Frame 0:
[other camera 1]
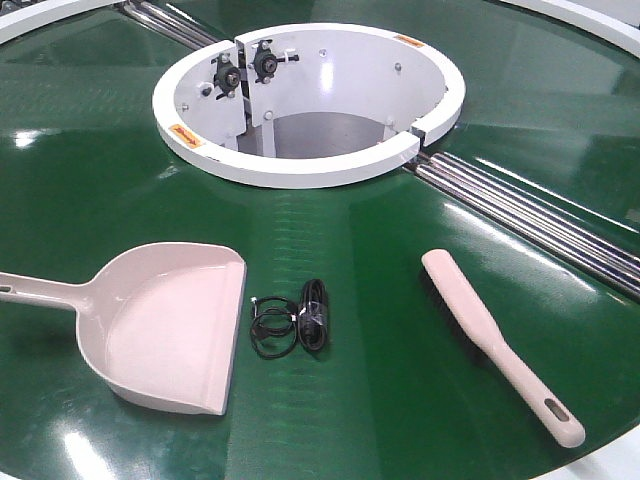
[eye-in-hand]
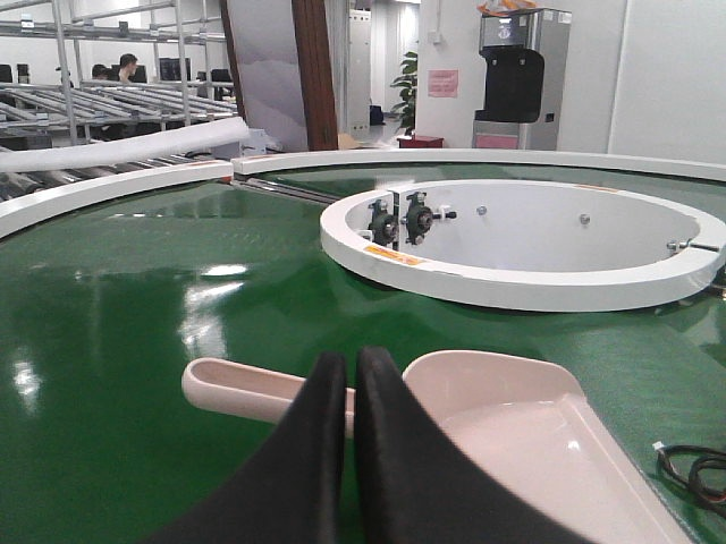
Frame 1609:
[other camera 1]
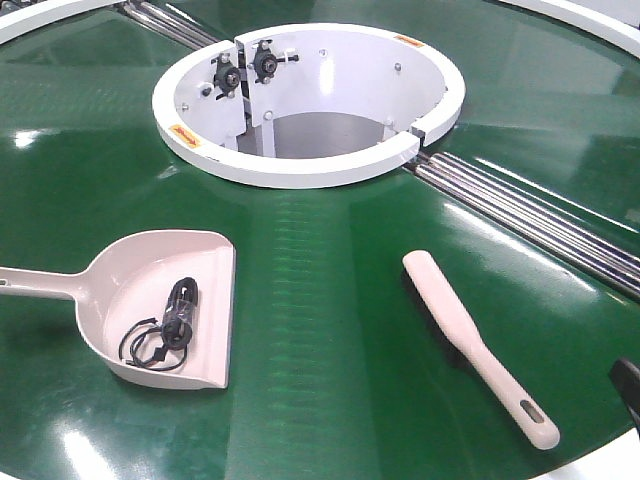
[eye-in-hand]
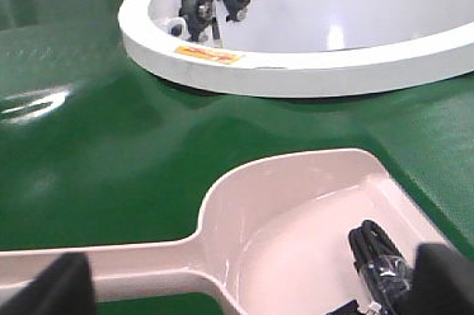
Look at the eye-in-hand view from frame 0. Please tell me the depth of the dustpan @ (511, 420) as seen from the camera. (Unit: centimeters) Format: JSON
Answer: {"estimate_cm": 42.1}
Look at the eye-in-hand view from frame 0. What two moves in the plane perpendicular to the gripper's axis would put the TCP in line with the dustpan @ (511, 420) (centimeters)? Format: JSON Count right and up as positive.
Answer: {"right_cm": 12.5, "up_cm": -20.3}
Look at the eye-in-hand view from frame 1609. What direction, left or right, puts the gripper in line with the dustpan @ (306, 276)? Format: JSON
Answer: {"estimate": "right"}
